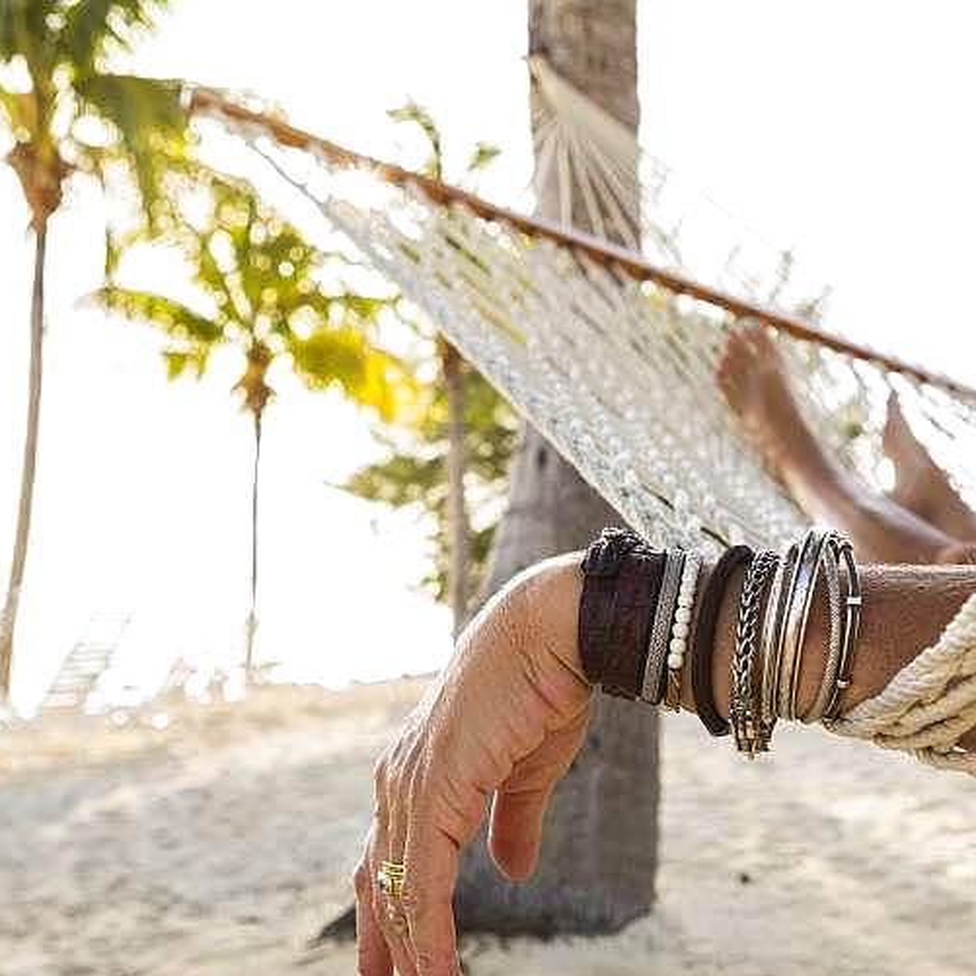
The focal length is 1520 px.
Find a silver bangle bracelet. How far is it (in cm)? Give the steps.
Position in the image: (799, 620)
Edges: (782, 717), (815, 528)
Apparent size = sqrt((815 - 782)**2 + (717 - 528)**2) = 192 px
Real size ~ 5.9 cm
Depth = focal length * real size / apparent size = 1520 * 5.9 / 192 = 46.7 cm
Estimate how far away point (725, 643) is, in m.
0.489
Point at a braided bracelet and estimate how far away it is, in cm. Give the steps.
Position in the image: (745, 655)
Edges: (745, 754), (760, 552)
Apparent size = sqrt((760 - 745)**2 + (754 - 552)**2) = 203 px
Real size ~ 6.4 cm
Depth = focal length * real size / apparent size = 1520 * 6.4 / 203 = 47.9 cm
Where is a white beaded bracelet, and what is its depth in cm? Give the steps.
Position in the image: (682, 630)
Edges: (669, 708), (692, 554)
Apparent size = sqrt((692 - 669)**2 + (708 - 554)**2) = 156 px
Real size ~ 5.0 cm
Depth = focal length * real size / apparent size = 1520 * 5.0 / 156 = 48.7 cm
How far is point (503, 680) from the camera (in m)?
0.512
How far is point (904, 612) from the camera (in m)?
0.468
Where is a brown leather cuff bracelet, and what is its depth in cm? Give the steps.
Position in the image: (618, 610)
Edges: (610, 694), (624, 530)
Apparent size = sqrt((624 - 610)**2 + (694 - 530)**2) = 165 px
Real size ~ 5.4 cm
Depth = focal length * real size / apparent size = 1520 * 5.4 / 165 = 49.7 cm
